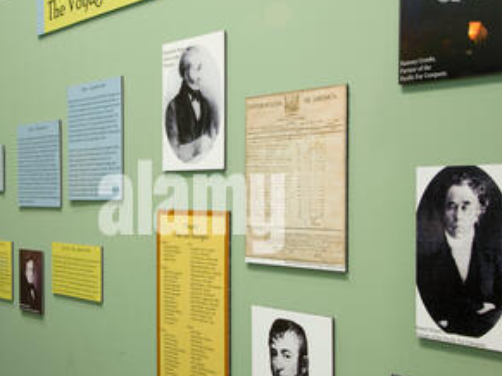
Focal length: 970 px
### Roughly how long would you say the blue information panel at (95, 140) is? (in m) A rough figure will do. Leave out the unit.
0.3

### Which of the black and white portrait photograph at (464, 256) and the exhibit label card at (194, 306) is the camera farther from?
exhibit label card

